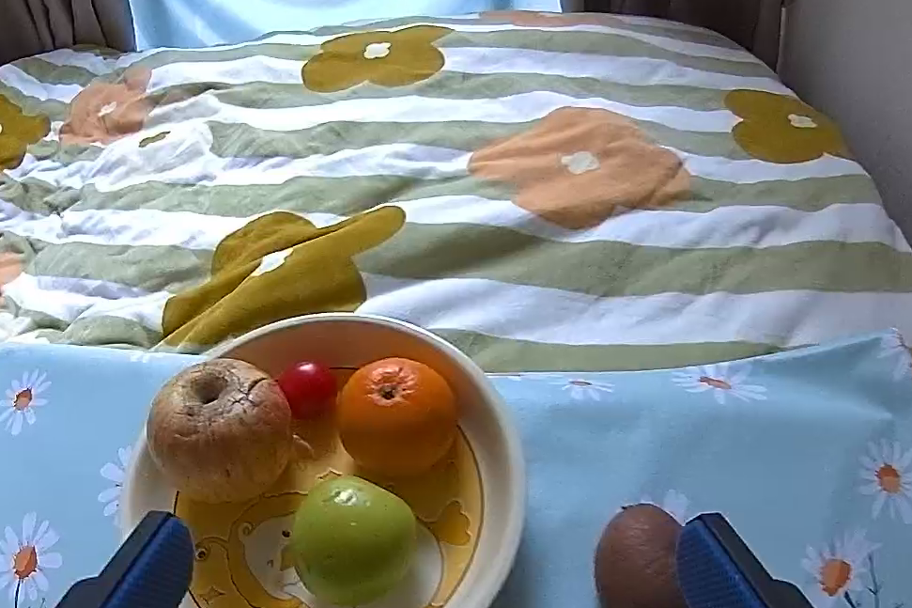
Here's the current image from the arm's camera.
Q1. If the green apple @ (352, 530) were knocked directly away from the brown kiwi, would it slide toward the right or left edge of the picture?
a: right
b: left
A1. b

Q2. If the brown kiwi and the green apple traded places, would the brown kiwi end up to the right or left of the green apple?
a: left
b: right
A2. a

